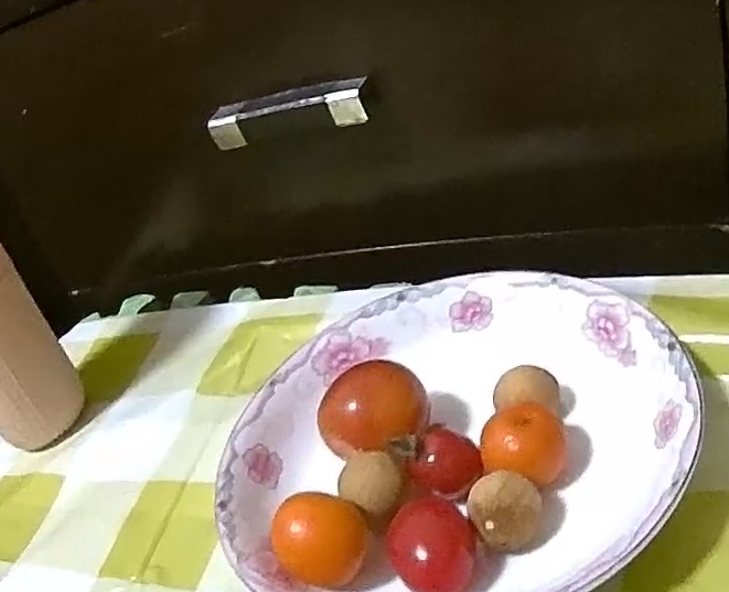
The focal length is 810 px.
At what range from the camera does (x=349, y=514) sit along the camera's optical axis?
0.899ft

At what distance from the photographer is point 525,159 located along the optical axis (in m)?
0.436

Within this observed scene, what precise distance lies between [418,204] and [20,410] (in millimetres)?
247

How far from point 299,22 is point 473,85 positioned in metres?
0.097

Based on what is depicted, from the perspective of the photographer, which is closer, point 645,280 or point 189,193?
point 645,280

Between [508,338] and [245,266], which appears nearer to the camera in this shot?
[508,338]

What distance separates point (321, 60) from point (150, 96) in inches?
4.31

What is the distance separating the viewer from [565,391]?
32.6 centimetres

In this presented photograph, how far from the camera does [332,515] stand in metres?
0.272

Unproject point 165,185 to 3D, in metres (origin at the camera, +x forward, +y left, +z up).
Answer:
(0.507, 0.124, 0.072)

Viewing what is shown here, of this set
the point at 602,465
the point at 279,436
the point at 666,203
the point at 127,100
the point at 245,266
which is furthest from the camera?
the point at 245,266

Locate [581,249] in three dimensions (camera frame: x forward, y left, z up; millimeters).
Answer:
(454, -121, 28)

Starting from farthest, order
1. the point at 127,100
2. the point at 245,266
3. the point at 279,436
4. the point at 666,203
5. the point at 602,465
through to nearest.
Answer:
the point at 245,266 → the point at 127,100 → the point at 666,203 → the point at 279,436 → the point at 602,465

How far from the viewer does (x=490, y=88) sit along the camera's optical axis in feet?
1.366

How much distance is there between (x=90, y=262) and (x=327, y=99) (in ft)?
0.771

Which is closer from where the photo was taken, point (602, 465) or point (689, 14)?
point (602, 465)

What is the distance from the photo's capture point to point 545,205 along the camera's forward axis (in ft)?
1.469

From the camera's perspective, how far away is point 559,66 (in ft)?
1.305

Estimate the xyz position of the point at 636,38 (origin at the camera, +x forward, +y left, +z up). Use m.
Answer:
(0.377, -0.128, 0.131)

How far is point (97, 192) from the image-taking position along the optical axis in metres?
0.524

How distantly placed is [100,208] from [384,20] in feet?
0.771

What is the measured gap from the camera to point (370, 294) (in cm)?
43.6

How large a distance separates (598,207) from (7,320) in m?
0.318
